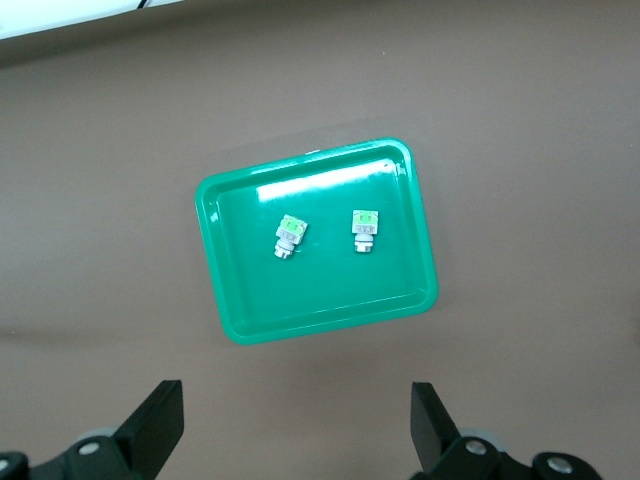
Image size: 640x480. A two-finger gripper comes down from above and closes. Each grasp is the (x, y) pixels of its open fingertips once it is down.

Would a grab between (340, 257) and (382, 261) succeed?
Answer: No

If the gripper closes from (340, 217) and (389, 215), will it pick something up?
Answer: Yes

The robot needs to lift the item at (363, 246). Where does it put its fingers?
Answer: [[346, 232], [381, 232]]

